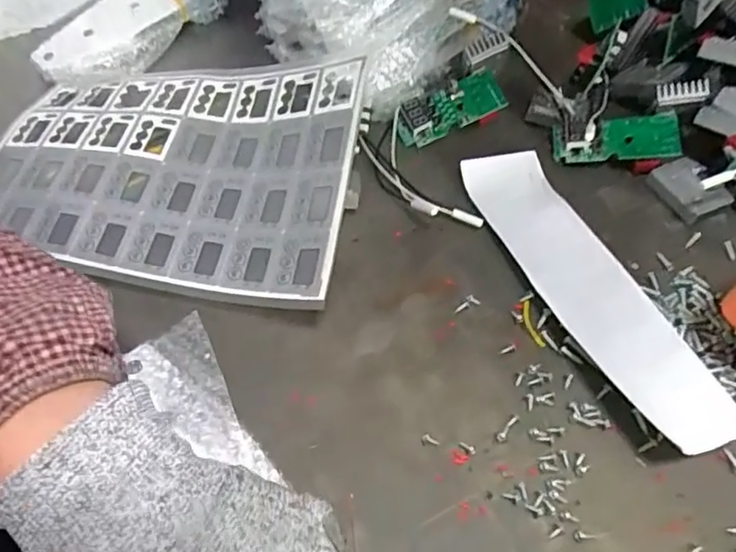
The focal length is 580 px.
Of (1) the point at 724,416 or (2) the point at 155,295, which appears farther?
(2) the point at 155,295

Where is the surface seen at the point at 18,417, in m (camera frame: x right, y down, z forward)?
(-0.117, 0.047, 0.182)

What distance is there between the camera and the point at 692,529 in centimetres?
29.2

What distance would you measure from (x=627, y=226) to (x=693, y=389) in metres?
0.13

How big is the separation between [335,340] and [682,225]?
245mm

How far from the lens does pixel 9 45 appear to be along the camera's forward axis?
48.1 cm

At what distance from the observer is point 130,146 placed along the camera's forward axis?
389 millimetres

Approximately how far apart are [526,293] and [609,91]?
7.78 inches

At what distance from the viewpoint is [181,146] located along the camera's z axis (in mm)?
390

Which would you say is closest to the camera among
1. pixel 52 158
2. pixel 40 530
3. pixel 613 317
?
pixel 40 530

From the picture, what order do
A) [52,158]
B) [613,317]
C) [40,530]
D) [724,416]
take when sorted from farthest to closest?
1. [52,158]
2. [613,317]
3. [724,416]
4. [40,530]

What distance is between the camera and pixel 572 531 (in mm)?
286

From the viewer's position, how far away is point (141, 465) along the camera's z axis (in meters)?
0.18

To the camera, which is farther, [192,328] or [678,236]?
[678,236]

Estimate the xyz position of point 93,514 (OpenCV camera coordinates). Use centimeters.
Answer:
(-8.4, 7.3, 16.7)

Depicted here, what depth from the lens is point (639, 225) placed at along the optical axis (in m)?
0.40

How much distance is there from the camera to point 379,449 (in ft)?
0.99

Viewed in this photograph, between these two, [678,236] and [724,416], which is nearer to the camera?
[724,416]

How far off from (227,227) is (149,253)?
1.99 inches

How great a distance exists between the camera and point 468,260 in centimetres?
37.7

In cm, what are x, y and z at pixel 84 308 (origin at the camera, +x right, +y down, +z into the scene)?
(-11.6, 1.3, 22.5)

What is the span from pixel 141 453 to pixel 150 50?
1.330ft

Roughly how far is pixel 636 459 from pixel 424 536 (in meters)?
0.12
